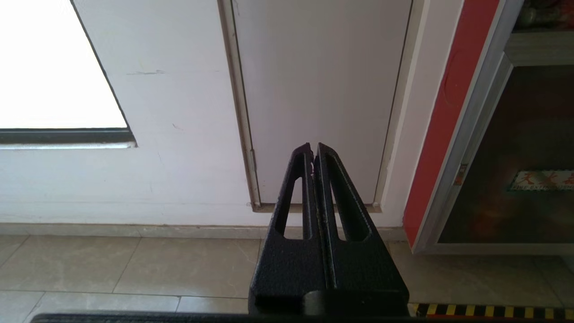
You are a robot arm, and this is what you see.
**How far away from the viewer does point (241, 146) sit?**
43.1 inches

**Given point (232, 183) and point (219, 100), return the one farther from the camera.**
point (232, 183)

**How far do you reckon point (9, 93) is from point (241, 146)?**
36.5 inches

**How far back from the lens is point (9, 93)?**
43.7 inches

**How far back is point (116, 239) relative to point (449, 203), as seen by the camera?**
18.7 inches

